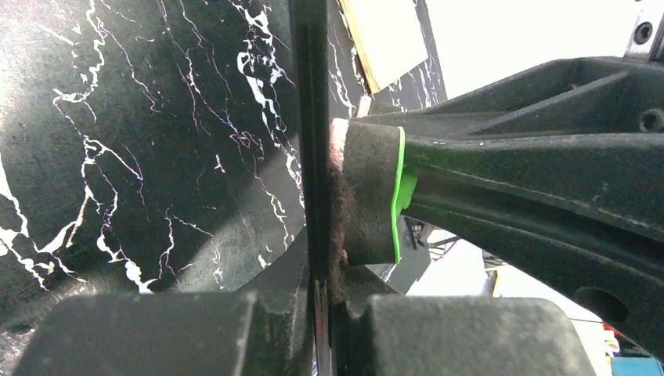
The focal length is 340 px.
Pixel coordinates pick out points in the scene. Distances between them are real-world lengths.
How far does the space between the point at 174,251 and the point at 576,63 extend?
0.246 meters

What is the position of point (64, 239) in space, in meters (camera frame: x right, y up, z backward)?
(-0.150, -0.027, -0.192)

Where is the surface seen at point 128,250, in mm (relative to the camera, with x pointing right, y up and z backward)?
(-128, -38, -217)

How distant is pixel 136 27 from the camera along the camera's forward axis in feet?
0.761

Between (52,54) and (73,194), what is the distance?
0.082m

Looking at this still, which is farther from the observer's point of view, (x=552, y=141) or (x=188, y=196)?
(x=188, y=196)

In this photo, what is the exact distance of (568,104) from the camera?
9.1 cm

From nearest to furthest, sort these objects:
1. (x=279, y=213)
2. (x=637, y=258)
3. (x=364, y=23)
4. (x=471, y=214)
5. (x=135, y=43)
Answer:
(x=637, y=258), (x=471, y=214), (x=135, y=43), (x=279, y=213), (x=364, y=23)

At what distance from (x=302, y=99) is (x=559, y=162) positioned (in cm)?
5.6

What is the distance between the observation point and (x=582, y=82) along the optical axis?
0.106 metres

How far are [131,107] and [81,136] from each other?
3.7cm

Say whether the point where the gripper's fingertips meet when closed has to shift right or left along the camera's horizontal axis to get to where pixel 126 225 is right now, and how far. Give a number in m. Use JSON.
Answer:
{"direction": "left", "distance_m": 0.127}

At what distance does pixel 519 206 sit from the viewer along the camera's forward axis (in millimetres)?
83

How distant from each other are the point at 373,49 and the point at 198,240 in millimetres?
354

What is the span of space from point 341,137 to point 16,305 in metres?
0.204

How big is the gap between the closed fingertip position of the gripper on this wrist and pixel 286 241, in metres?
0.184

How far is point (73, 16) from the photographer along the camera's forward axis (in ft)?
0.666

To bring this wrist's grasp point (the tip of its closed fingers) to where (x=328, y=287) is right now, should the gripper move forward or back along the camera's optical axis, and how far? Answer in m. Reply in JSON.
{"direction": "back", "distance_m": 0.067}

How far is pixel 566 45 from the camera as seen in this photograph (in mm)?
626

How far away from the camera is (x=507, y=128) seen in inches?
3.72

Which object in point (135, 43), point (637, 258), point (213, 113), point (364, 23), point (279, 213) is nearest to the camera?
point (637, 258)

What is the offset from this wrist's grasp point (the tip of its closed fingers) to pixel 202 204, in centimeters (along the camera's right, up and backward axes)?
(-9.3, 0.8, -11.1)

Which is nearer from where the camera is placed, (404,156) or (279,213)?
(404,156)

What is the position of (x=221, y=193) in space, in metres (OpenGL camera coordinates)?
(-0.085, -0.002, -0.275)

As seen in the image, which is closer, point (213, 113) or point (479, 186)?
point (479, 186)

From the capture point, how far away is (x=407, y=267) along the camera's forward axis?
0.515 metres

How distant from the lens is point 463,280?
71.3cm
